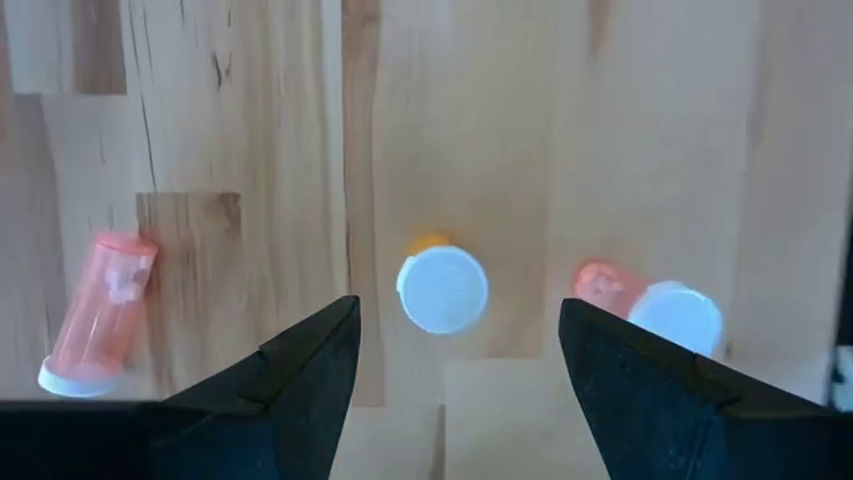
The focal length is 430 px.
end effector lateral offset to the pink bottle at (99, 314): Left: 14.9 cm
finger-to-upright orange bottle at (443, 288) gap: 2.6 cm
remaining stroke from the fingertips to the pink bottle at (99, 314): 6.2 cm
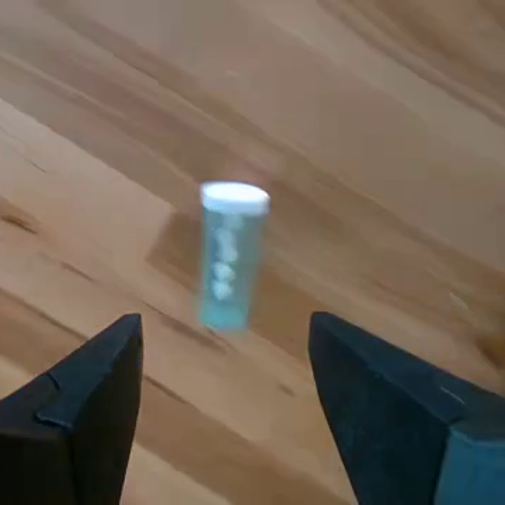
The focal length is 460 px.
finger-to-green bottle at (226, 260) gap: 10.6 cm
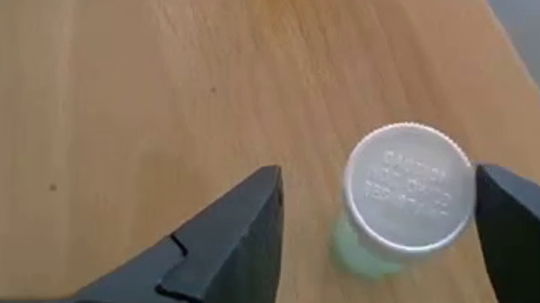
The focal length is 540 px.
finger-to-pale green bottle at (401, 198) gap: 0.6 cm
